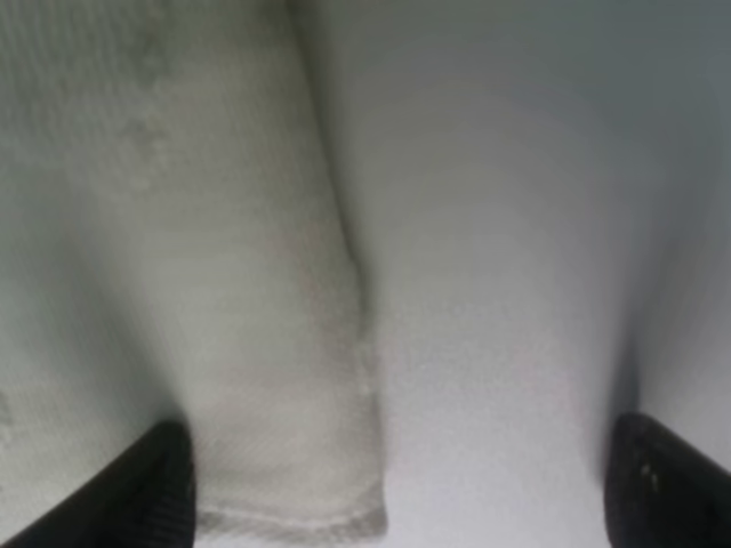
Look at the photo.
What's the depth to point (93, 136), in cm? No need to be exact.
Looks like 10 cm.

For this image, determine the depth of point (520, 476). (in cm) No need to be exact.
Maybe 12 cm.

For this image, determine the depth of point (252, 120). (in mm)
I'd say 95 mm.

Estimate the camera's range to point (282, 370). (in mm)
Depth: 110 mm.

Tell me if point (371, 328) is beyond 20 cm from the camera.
No

